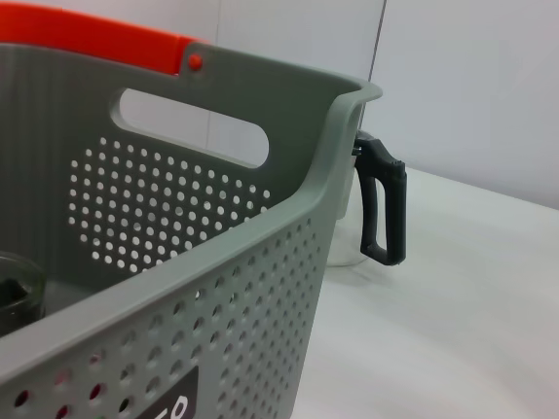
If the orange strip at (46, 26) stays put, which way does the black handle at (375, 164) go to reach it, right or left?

left

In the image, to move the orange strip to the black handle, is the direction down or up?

down

